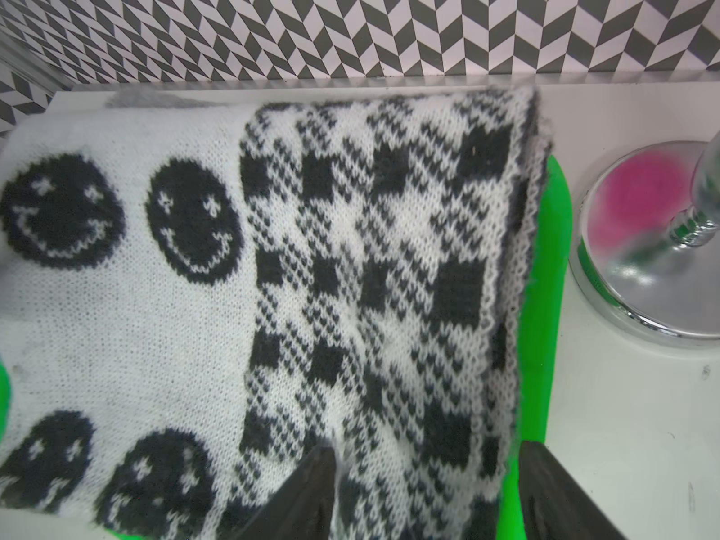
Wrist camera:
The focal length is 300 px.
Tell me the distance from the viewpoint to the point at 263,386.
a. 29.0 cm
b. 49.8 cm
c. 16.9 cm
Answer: c.
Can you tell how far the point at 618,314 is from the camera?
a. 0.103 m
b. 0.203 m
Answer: b.
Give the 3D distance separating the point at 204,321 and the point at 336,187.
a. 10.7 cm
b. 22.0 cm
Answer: a.
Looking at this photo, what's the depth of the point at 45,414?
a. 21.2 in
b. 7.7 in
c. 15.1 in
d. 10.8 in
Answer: b.
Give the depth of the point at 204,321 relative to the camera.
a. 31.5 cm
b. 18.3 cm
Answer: b.
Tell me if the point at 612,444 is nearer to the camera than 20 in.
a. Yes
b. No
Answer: a.
